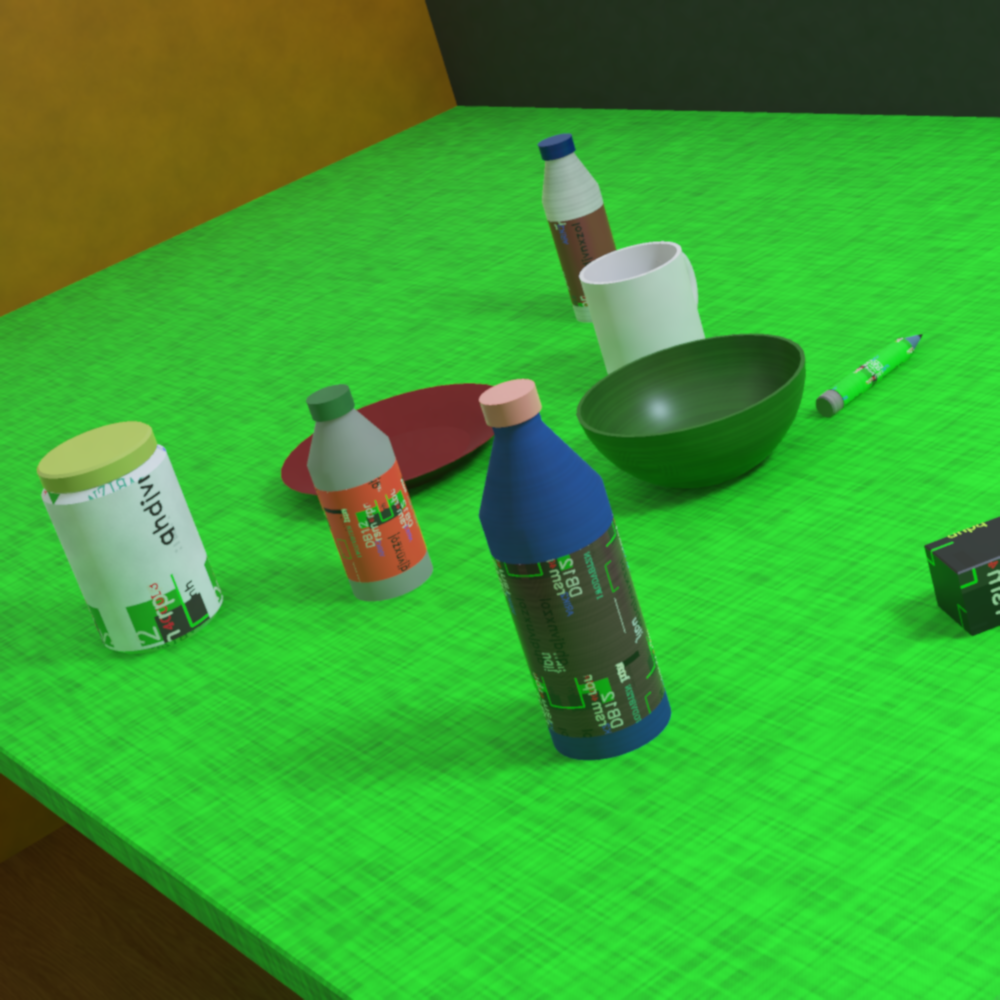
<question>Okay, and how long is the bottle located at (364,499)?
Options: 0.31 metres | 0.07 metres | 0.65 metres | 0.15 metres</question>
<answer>0.15 metres</answer>
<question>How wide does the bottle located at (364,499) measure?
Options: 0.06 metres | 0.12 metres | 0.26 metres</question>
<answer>0.06 metres</answer>
